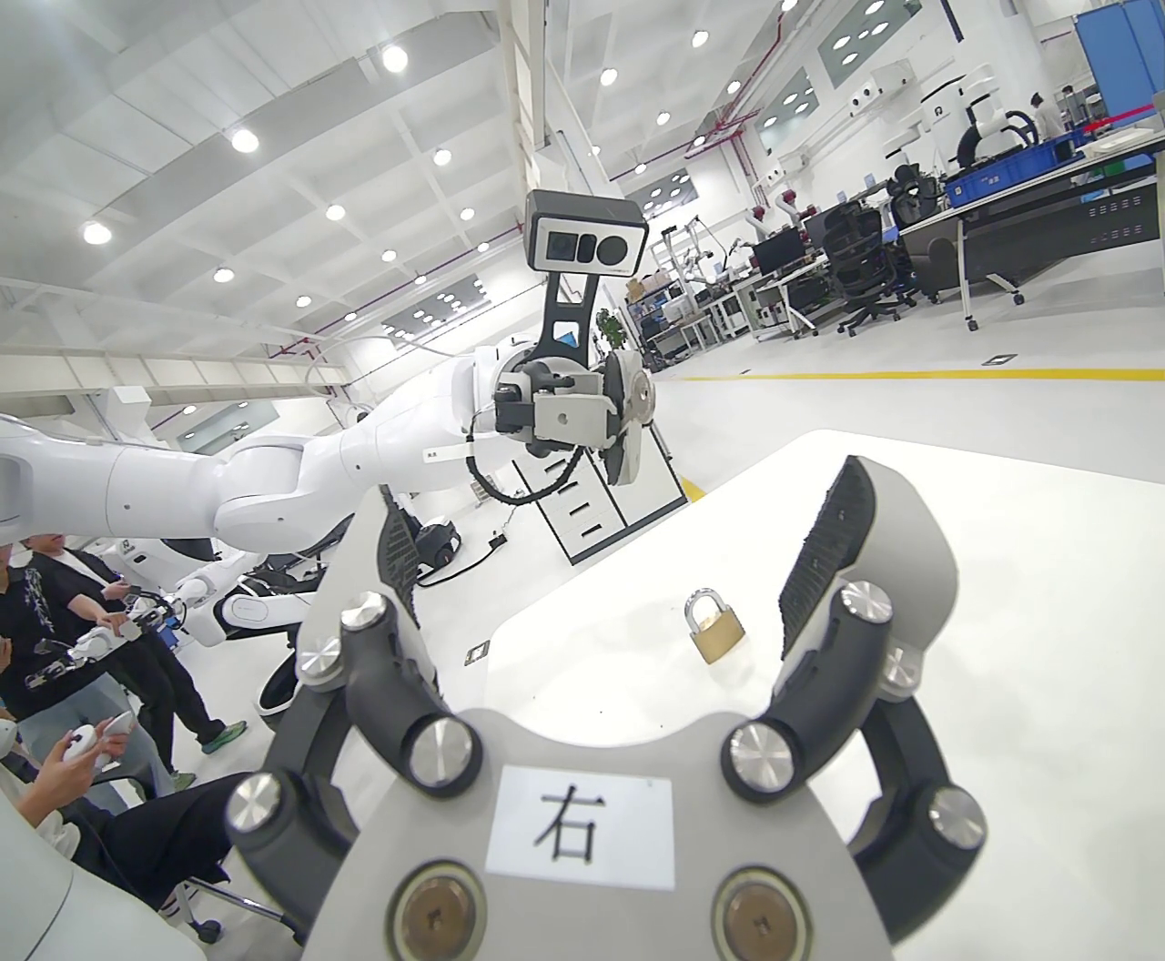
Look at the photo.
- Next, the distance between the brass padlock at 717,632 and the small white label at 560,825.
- 36.6 cm.
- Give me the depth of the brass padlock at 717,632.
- 38.0 cm.
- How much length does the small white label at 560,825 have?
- 2.1 cm.
